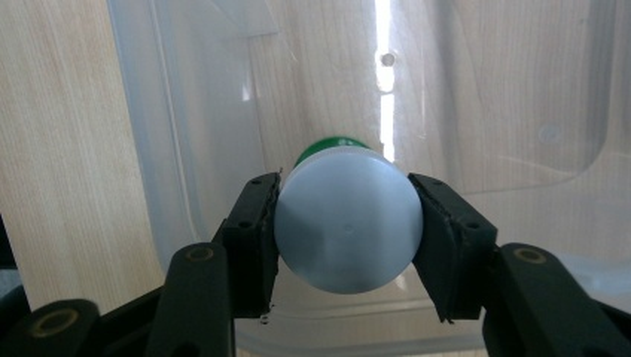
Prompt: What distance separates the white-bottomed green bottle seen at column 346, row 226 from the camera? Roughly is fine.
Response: 3 in

